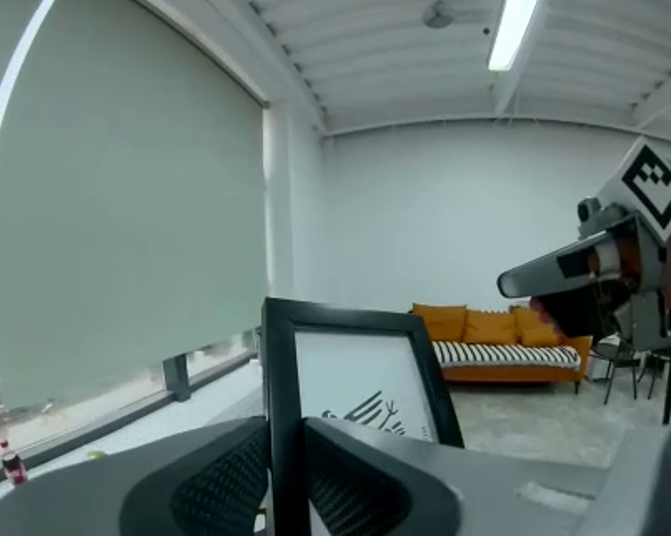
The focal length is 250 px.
Looking through the camera, the spot at pixel 125,278 is about 0.81 meters away.
From where the picture was taken, the spot at pixel 218,80 is about 1.43 meters away.
The camera is separated from the spot at pixel 200,218 by 1.27 meters.
Along the camera's viewing axis, the spot at pixel 503,230 is 2.51 meters out.
The estimated depth of the spot at pixel 363,397 from the camera is 0.13 meters.
